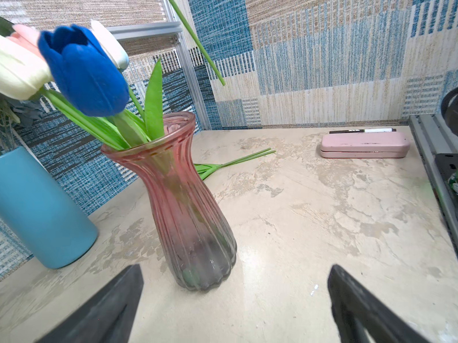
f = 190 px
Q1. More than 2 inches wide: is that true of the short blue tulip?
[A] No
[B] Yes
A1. A

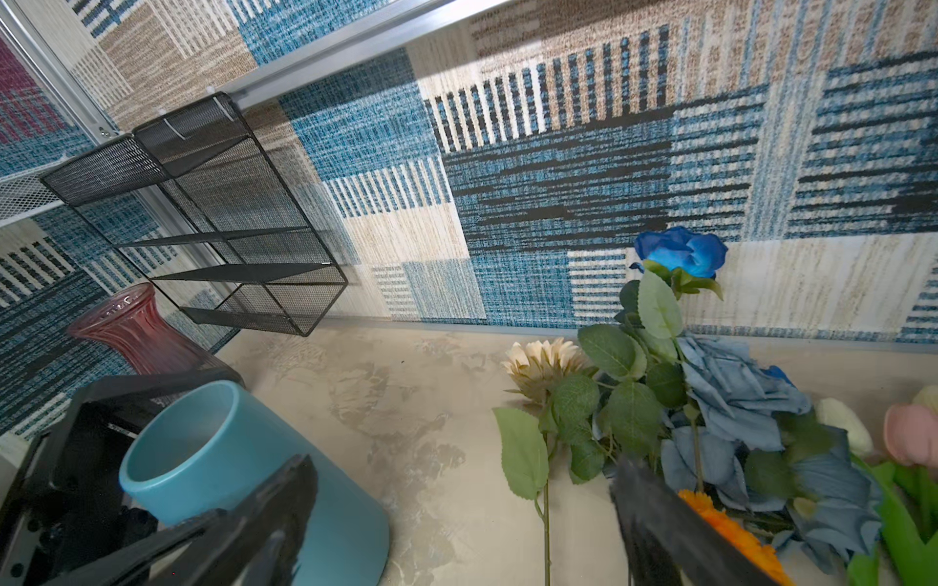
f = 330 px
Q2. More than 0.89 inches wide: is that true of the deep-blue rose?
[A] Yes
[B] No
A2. A

